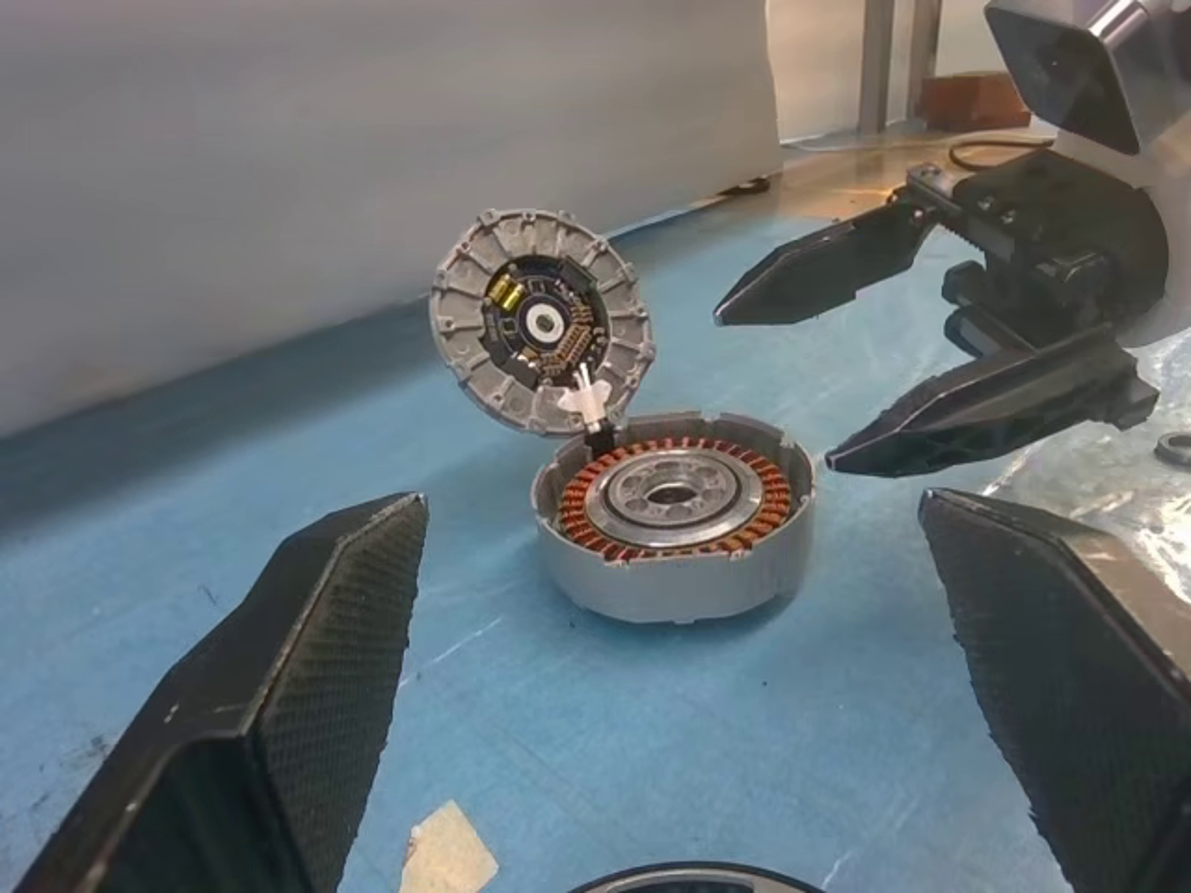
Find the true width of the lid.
8.6 cm

